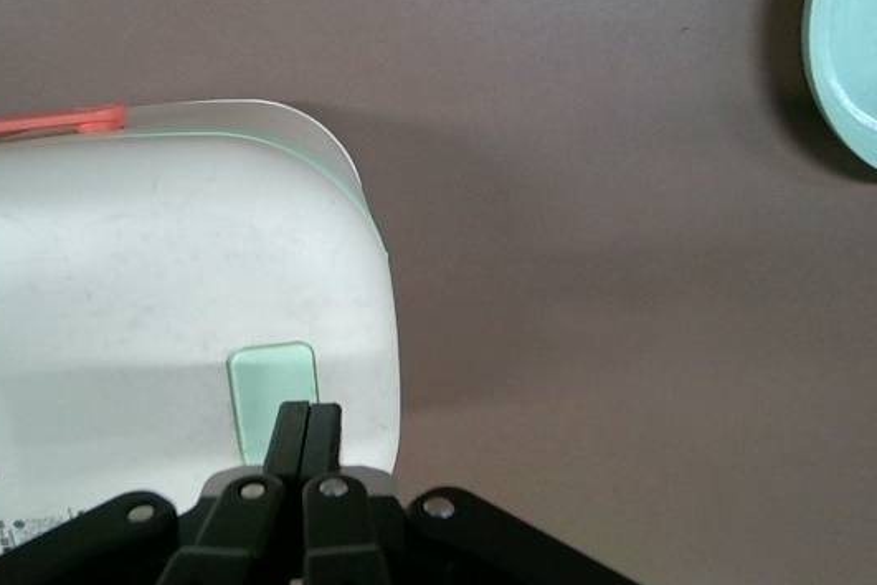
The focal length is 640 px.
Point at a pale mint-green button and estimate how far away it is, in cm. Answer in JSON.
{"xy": [266, 382], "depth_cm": 18.7}
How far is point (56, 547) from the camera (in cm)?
9.3
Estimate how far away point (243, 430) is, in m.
0.191
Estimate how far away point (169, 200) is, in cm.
17.7
